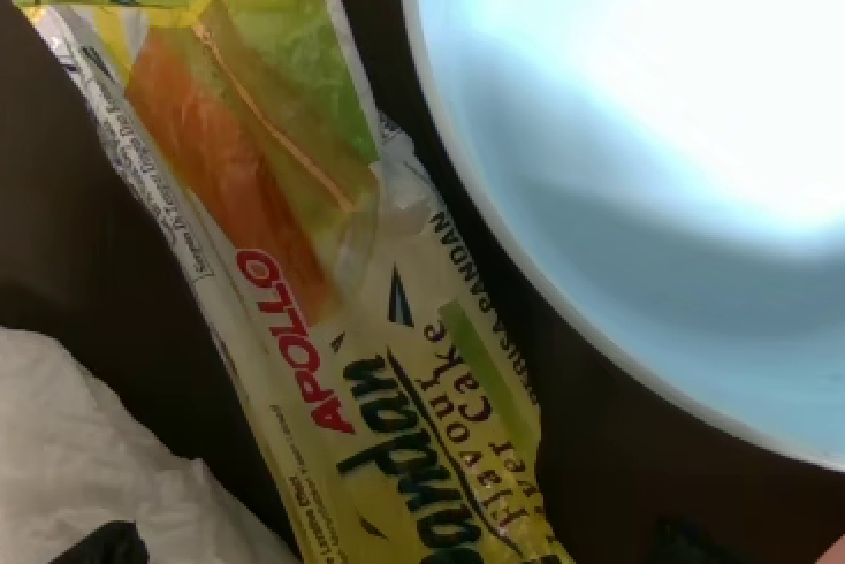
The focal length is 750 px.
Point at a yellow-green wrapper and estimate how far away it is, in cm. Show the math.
Position in the image: (194, 31)
Edge pixels: (223, 358), (461, 241)
Size in the image = sqrt((461 - 223)^2 + (358 - 241)^2) = 265 px
Physical size ≈ 3.9 cm
Distance from the camera = focal length * physical size / size in the image = 750 * 3.9 / 265 = 11.0 cm
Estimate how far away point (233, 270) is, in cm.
11.3
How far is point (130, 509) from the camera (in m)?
0.102
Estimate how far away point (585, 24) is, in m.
0.127
